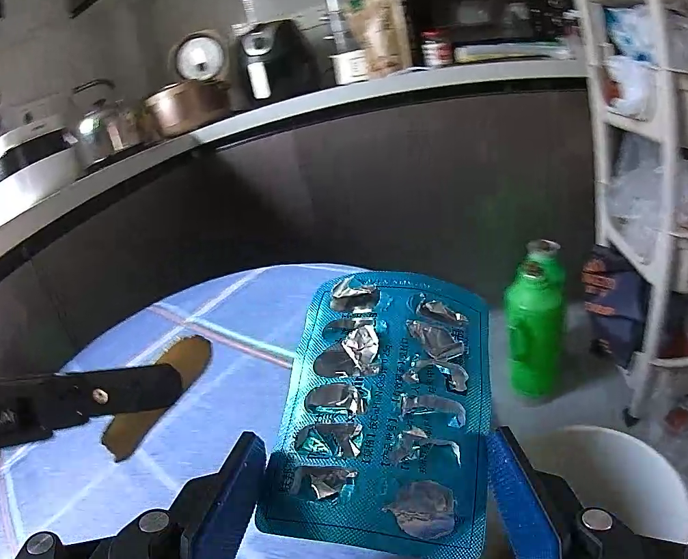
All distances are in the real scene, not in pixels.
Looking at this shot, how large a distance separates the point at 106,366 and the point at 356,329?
0.481 metres

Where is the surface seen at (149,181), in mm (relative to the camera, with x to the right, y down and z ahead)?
(-517, -273, 1016)

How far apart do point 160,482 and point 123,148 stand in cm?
121.2

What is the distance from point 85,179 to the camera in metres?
0.798

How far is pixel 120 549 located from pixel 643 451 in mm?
397

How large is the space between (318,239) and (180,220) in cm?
41.7

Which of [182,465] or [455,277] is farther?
[455,277]

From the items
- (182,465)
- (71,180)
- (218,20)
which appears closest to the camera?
(182,465)

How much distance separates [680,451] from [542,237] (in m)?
0.706

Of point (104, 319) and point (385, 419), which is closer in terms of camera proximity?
point (385, 419)

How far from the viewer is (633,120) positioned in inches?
23.95

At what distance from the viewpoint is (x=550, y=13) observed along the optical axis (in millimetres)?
997

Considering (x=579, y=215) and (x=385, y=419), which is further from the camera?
(x=579, y=215)

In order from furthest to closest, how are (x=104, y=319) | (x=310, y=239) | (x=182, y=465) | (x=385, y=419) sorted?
1. (x=310, y=239)
2. (x=104, y=319)
3. (x=182, y=465)
4. (x=385, y=419)

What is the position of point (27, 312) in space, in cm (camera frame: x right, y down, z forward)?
(-60.0, 3.6, 62.9)

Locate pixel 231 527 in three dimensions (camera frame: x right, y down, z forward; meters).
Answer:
(-0.028, 0.058, 0.085)

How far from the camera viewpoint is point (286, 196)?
4.070ft

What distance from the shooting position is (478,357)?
0.134 meters

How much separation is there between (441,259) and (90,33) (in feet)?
5.811

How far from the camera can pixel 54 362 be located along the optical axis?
0.673 meters

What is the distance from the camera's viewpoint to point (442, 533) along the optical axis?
9.3cm

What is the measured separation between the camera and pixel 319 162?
1176 millimetres

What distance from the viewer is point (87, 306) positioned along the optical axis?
0.782m
